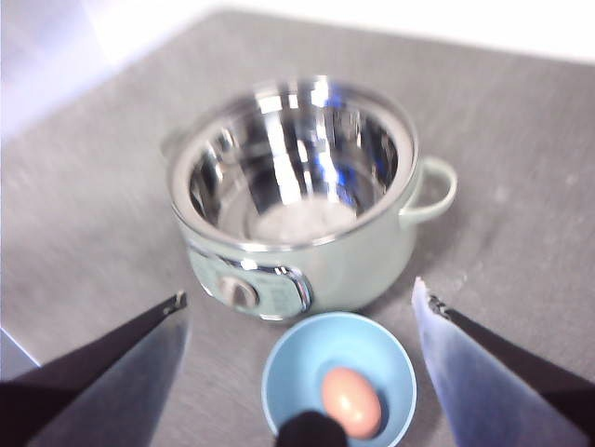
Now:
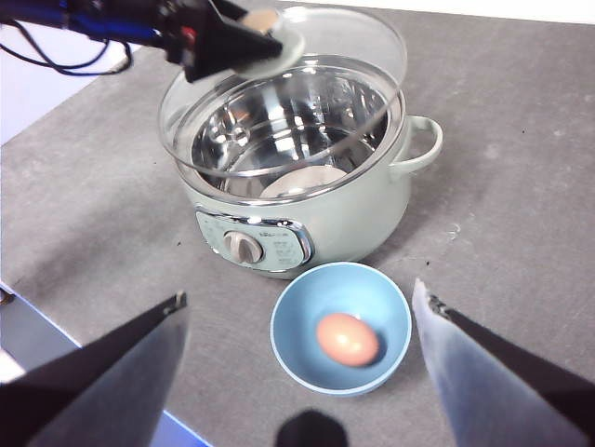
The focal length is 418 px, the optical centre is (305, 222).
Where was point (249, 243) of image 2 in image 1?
[244, 289]
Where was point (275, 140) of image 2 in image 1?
[275, 169]
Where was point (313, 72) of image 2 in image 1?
[321, 103]
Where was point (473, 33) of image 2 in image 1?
[484, 65]
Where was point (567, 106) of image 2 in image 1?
[580, 151]
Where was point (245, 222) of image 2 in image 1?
[241, 266]
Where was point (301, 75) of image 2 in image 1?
[308, 106]
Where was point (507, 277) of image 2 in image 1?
[515, 336]
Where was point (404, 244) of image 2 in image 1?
[408, 291]
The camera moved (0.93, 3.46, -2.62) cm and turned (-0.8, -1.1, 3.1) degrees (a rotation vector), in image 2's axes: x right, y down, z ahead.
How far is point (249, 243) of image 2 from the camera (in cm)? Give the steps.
Match in image 1: (244, 289)
Lens distortion: small
Without the rotation = (244, 289) rotated by (0.8, 1.1, -3.1) degrees = (256, 286)
Disparity in y = 286 − 243 = 43 px
Pixels from centre = 286 − 222 = 64 px
Depth = (focal length × move down − pixels from centre × move ahead) ÷ disparity = (418 × 3.46 − 64 × (-2.62)) ÷ 43 = (1446.28 − (-167.68)) ÷ 43 = 1613.96 ÷ 43 = 37.5 cm
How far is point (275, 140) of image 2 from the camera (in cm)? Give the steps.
Match in image 1: (275, 169)
Lens distortion: small
Without the rotation = (275, 169) rotated by (0.8, 1.1, -3.1) degrees = (280, 165)
Disparity in y = 165 − 140 = 25 px
Pixels from centre = 165 − 222 = -57 px
Depth = (focal length × move down − pixels from centre × move ahead) ÷ disparity = (418 × 3.46 − (-57) × (-2.62)) ÷ 25 = (1446.28 − 149.34) ÷ 25 = 1296.94 ÷ 25 = 51.9 cm
